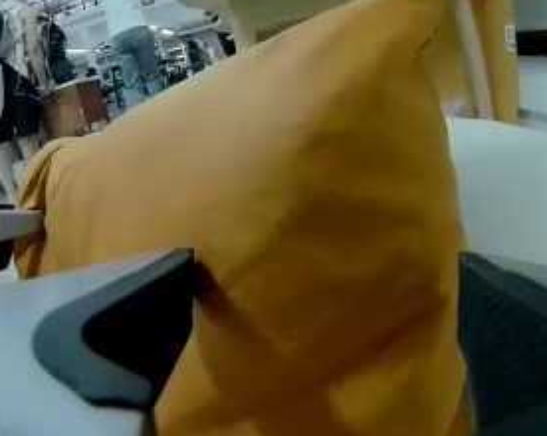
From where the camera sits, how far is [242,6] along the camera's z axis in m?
0.529

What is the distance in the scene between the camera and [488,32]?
1.869ft

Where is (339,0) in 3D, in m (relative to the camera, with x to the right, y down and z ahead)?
(0.145, -0.484, 0.543)

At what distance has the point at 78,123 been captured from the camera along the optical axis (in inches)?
87.41

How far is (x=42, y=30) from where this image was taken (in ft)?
8.628

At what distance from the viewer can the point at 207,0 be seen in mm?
515

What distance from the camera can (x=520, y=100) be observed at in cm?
63.0

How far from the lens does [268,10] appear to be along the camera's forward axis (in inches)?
21.31

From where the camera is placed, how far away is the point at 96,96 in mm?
2339

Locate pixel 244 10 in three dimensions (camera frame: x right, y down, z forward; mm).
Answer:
(-75, -431, 535)

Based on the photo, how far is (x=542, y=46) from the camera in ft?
2.232
